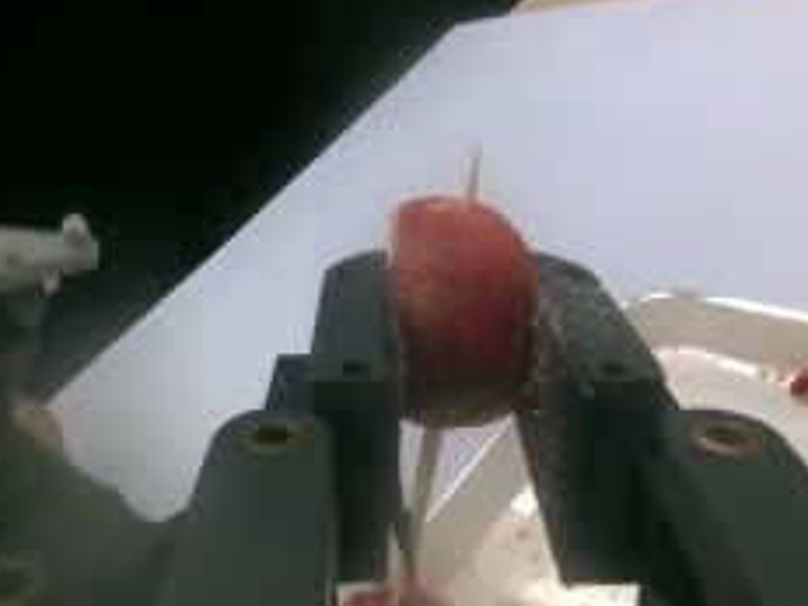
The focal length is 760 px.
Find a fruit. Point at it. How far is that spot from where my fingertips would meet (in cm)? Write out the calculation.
Where the fingertips would meet: pixel (444, 313), depth ≈ 11.2 cm
Fruit: pixel (459, 253), depth ≈ 9.5 cm
Ahead = object depth − fingertip depth = 9.5 − 11.2 = -1.7 cm
Right of the fingertips ≈ 0.1 cm
Down from the fingertips ≈ -0.8 cm
Total distance = √(ahead² + right² + down²) = √((-1.7)² + 0.1² + (-0.8)²) = 1.9 cm
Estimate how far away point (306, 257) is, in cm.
44.0
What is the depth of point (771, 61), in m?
0.335
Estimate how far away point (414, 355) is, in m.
0.093
